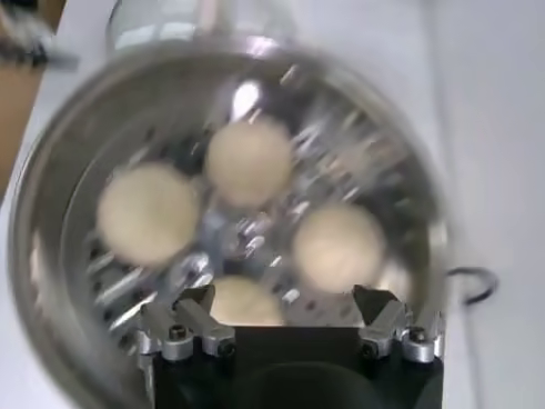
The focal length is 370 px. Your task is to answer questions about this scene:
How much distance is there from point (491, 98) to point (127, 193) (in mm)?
620

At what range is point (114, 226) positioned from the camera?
0.27 metres

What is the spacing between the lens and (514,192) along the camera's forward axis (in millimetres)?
570

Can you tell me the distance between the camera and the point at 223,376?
132mm

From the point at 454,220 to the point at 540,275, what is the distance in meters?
0.15

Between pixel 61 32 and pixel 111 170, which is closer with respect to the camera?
pixel 111 170

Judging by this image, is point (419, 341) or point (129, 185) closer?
point (419, 341)

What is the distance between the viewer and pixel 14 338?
14.72 inches

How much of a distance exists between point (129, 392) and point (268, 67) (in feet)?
0.89

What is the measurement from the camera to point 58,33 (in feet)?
1.70

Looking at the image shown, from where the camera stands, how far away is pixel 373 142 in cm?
30.5

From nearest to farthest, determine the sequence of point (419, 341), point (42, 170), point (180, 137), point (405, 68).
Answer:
point (419, 341) < point (42, 170) < point (180, 137) < point (405, 68)

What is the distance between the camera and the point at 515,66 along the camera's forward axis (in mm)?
667

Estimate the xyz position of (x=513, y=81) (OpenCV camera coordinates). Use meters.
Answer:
(0.426, -0.217, 0.653)

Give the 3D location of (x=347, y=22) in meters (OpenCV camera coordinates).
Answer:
(0.127, -0.307, 0.625)

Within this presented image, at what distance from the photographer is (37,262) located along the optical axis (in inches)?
9.10

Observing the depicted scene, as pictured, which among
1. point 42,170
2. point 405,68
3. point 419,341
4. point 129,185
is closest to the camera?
point 419,341

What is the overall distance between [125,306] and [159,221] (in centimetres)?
6.8

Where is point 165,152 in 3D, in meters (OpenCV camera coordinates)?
(-0.094, -0.045, 0.324)

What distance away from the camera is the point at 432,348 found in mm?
144

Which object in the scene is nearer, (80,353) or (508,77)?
(80,353)

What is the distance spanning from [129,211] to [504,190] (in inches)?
21.65

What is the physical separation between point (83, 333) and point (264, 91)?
0.813ft
